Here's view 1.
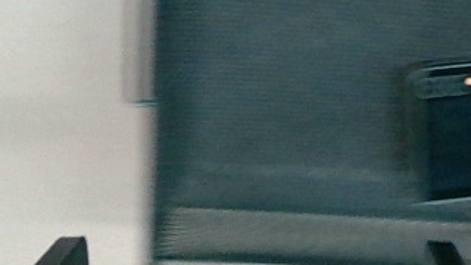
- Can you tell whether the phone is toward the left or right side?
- right
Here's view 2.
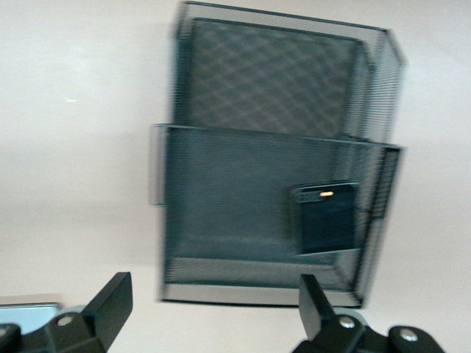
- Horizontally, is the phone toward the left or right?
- right
